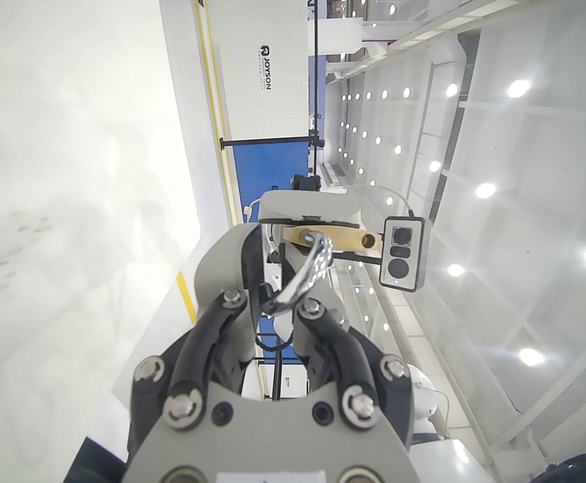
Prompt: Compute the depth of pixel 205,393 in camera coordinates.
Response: 2.4 inches

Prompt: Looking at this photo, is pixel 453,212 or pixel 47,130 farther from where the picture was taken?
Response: pixel 453,212

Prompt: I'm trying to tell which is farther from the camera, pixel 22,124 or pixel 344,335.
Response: pixel 22,124

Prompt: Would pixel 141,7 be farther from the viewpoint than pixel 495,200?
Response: no

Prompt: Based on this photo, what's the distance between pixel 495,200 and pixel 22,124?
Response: 228.5 inches

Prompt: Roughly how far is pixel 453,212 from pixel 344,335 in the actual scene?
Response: 251.9 inches

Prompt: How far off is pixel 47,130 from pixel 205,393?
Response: 11.6 inches

